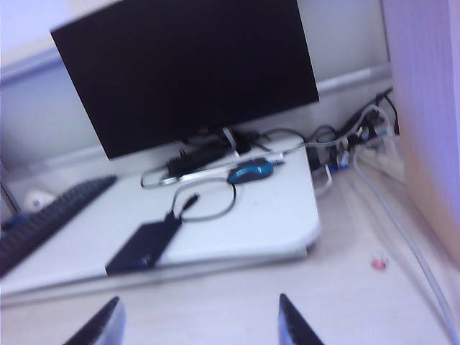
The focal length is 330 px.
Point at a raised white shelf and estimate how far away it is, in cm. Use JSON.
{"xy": [287, 215], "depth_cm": 48.2}
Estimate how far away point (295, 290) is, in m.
0.419
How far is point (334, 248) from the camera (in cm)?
46.9
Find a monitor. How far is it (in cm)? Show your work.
Location: (186, 71)
Edges: (76, 90), (303, 28)
Size in the image = sqrt((303 - 76)^2 + (90 - 28)^2) = 235 px
Real size: about 53.7 cm
Depth = focal length * real size / size in the image = 330 * 53.7 / 235 = 75.4 cm
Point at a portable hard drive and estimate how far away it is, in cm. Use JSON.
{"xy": [144, 246], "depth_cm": 50.6}
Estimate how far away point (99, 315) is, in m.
0.084
